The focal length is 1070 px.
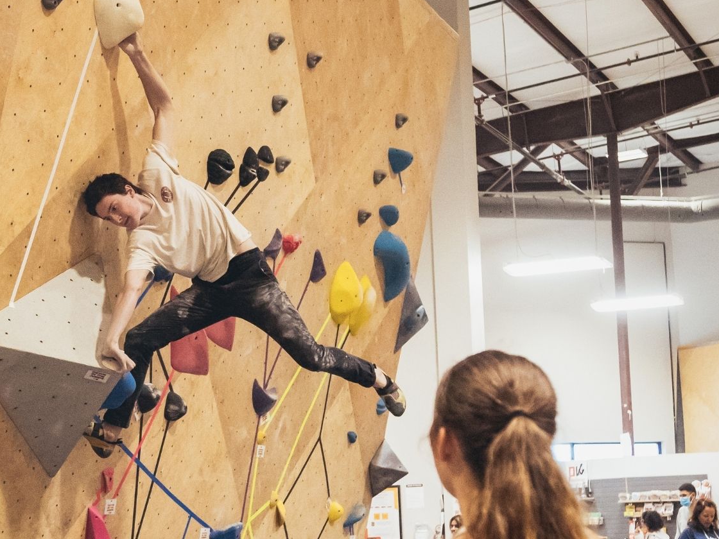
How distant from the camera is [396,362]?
5538 millimetres

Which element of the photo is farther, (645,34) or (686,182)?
(686,182)

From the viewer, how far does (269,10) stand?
13.3ft

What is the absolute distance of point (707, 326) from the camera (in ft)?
52.7

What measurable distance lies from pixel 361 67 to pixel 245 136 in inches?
38.8

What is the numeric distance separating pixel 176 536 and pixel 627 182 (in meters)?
13.2

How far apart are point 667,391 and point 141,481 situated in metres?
13.2

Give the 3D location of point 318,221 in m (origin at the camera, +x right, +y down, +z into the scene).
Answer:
(-0.18, -0.21, 4.61)

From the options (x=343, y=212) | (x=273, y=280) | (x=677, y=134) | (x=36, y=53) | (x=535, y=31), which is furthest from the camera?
(x=677, y=134)

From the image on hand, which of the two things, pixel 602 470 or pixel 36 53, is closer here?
pixel 36 53

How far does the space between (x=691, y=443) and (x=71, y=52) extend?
13.6 metres

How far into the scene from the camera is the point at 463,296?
761 centimetres

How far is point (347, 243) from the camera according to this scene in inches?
193

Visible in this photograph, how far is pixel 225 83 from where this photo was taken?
384cm

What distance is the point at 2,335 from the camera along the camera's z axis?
2.86 m

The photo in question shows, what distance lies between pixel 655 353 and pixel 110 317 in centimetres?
1365

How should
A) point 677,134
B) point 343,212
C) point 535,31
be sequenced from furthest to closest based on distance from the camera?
point 677,134
point 535,31
point 343,212

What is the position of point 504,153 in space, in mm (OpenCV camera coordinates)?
(1896, -1532, 14449)

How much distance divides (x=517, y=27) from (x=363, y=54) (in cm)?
563

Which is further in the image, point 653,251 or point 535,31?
point 653,251

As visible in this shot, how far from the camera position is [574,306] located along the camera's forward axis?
15.8 m

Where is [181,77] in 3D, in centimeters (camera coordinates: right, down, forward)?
(-60, -66, 361)

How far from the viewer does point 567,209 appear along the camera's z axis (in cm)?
1481
